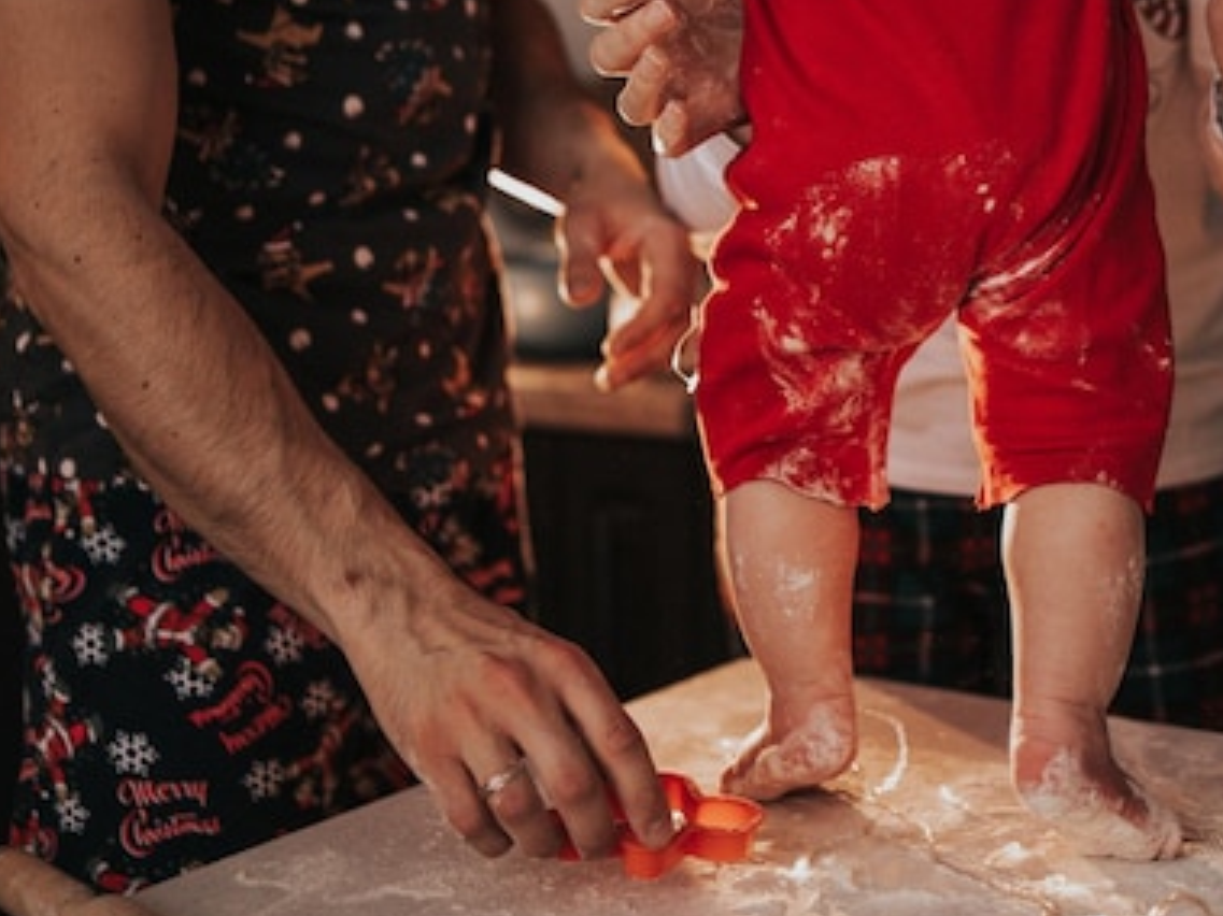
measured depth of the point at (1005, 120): 1.24 m.
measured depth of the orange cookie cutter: 1.25 m.
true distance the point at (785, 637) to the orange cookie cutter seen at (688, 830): 0.09 m.
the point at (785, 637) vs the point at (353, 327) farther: The point at (353, 327).
